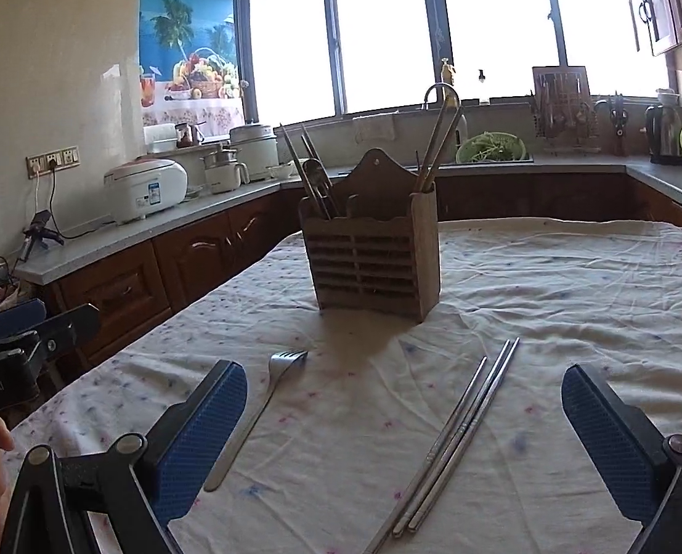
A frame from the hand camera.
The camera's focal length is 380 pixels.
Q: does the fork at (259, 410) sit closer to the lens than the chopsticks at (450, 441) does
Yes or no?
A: no
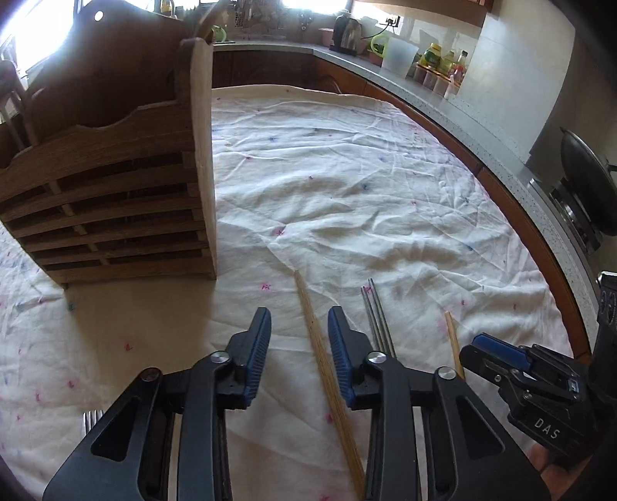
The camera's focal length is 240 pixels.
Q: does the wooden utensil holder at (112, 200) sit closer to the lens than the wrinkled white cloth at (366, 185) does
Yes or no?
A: yes
